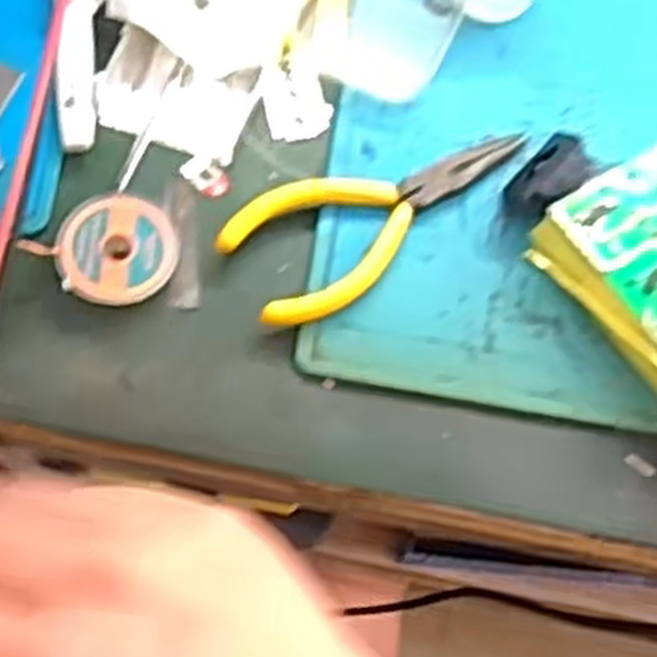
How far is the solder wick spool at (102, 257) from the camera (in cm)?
37.8
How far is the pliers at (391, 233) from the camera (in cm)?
38.2
